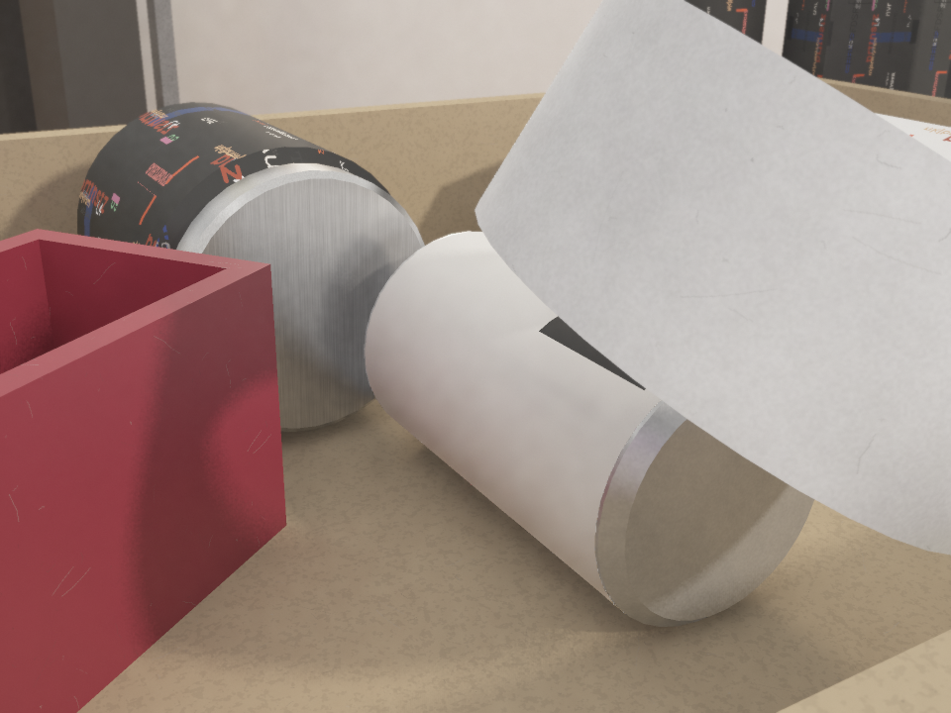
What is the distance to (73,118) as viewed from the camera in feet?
9.930

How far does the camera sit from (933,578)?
0.268 metres

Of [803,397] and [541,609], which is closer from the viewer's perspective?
[803,397]

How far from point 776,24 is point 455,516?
3.249m

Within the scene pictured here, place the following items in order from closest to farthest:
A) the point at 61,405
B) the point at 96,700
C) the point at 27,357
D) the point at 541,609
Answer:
the point at 61,405 < the point at 96,700 < the point at 541,609 < the point at 27,357

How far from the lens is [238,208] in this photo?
0.963 ft

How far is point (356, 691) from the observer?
0.739ft

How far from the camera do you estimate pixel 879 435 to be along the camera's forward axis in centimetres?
15.0

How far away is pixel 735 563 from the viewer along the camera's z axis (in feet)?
0.798

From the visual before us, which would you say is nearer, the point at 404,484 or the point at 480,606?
the point at 480,606

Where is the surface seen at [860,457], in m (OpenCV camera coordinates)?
(0.055, 0.014, 0.151)

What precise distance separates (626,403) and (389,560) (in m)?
0.083

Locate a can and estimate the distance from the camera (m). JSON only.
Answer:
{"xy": [572, 440], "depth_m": 0.230}

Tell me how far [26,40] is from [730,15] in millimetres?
2988

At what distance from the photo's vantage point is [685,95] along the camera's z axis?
152 millimetres

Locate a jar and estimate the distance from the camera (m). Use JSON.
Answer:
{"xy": [264, 217], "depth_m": 0.298}

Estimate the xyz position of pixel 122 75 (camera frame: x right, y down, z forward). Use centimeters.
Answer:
(-102.7, -81.6, 308.5)

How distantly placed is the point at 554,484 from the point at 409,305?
8.2 cm

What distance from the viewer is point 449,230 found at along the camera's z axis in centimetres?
51.8
